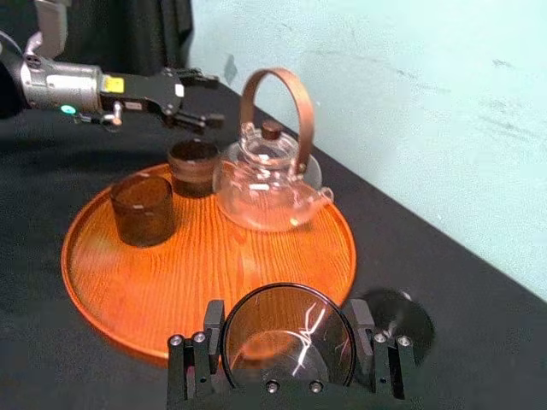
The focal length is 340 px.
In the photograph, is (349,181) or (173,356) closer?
(173,356)

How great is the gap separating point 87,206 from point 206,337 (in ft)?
1.101

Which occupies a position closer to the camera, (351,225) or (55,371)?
(55,371)

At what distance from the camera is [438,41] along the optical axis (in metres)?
0.427

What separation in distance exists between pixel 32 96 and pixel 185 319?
30.7 cm

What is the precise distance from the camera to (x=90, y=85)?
391mm

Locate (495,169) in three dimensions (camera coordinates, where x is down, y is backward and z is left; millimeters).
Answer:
(-50, -408, -269)

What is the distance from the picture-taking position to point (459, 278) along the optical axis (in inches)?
16.01

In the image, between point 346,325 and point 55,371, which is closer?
point 346,325

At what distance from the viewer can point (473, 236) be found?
452 millimetres

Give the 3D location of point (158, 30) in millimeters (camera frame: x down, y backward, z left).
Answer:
(-540, -1000, 350)

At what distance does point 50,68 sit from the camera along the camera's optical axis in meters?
0.379

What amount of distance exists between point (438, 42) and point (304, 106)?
22.4 centimetres

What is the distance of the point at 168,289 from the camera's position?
0.343 metres

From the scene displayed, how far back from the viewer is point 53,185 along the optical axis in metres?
0.468

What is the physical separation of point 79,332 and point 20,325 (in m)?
0.054

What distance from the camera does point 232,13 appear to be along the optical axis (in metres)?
0.810
